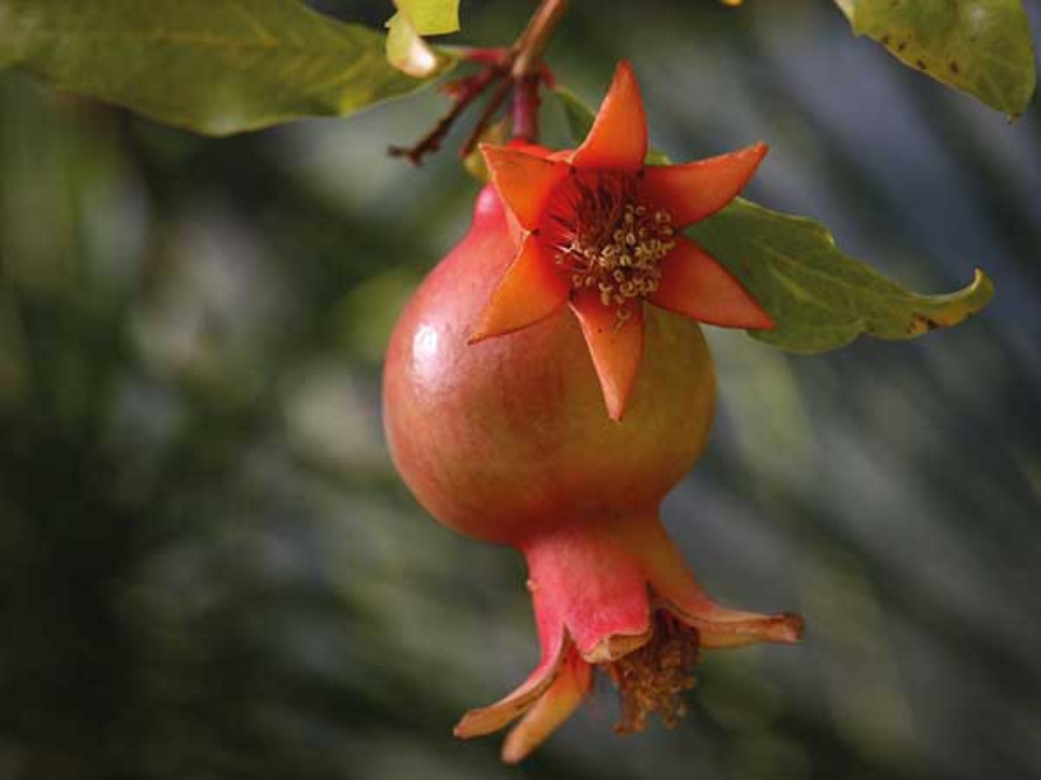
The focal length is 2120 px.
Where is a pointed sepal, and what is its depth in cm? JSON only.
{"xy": [611, 345], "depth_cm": 26.8}
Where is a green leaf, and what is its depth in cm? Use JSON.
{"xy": [809, 274], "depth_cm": 29.5}
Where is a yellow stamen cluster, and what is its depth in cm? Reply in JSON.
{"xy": [616, 252], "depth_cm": 27.6}
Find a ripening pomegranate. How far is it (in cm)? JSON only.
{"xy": [561, 434], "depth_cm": 28.0}
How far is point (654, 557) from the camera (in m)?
0.303
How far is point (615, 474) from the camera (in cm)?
28.6
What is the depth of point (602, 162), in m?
0.273
